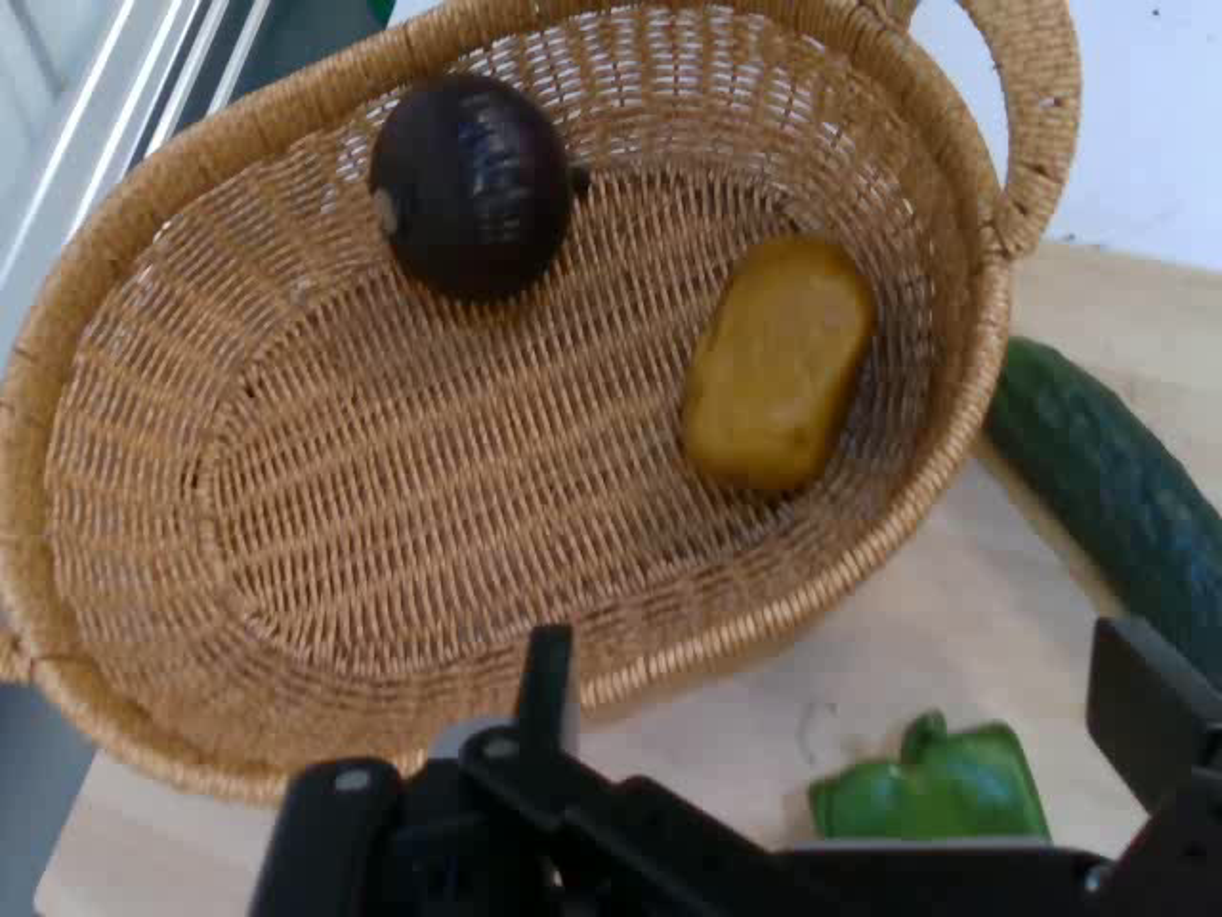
### How much does the yellow potato measure along its longest side? A rough figure will do.
9 cm

### What width must the gripper clear to close on the yellow potato? A rough figure will do.
5 cm

### Which is at a greater distance from the camera, the pepper or the pale wooden cutting board?
The pale wooden cutting board

### Distance from the pale wooden cutting board seen at (974, 621) to the pepper seen at (965, 784)? A rough figure will do.
9 cm

### Say the depth of the yellow potato. A rough figure will do.
38 cm

